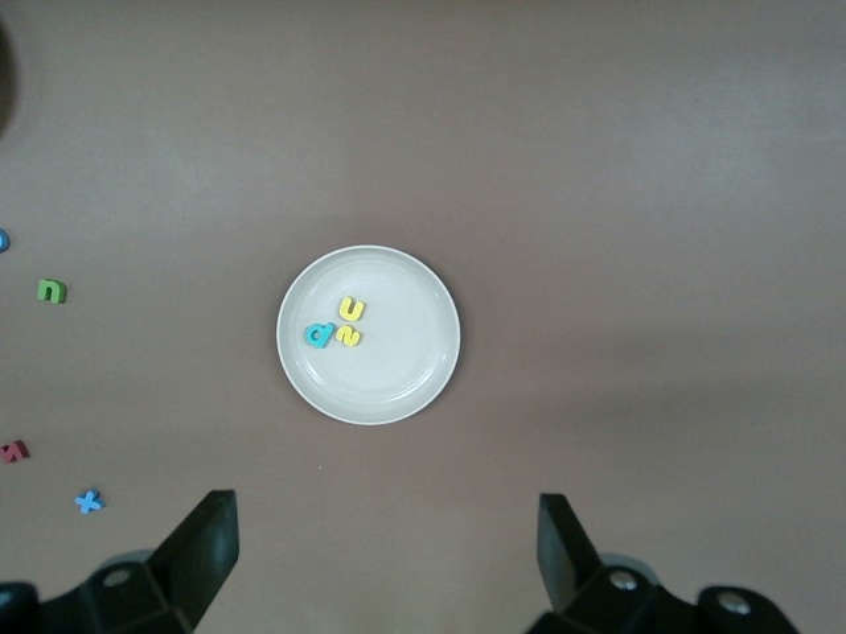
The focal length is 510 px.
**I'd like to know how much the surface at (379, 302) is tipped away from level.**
about 2 degrees

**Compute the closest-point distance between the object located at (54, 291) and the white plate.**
about 24.4 cm

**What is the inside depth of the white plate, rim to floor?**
about 1.8 cm

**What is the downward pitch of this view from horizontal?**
about 81 degrees

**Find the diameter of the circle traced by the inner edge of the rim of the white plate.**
about 18.6 cm

